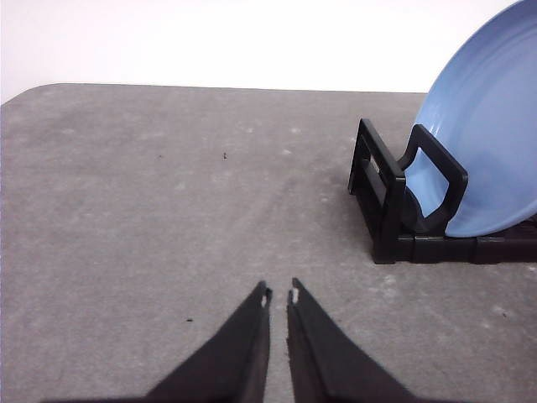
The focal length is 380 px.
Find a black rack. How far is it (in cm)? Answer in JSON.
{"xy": [405, 235], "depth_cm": 30.9}
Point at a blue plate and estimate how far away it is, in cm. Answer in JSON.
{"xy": [478, 109], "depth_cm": 35.5}
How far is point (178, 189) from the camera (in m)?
0.394
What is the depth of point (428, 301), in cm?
27.7
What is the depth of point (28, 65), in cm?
67.7
